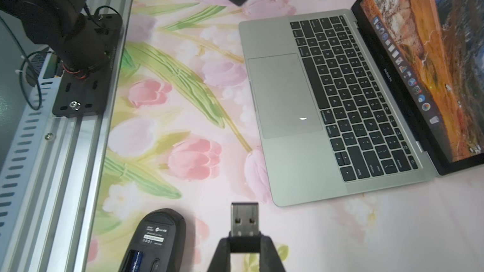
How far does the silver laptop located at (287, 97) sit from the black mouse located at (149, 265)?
26.2 centimetres
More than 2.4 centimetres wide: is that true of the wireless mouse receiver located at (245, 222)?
nope
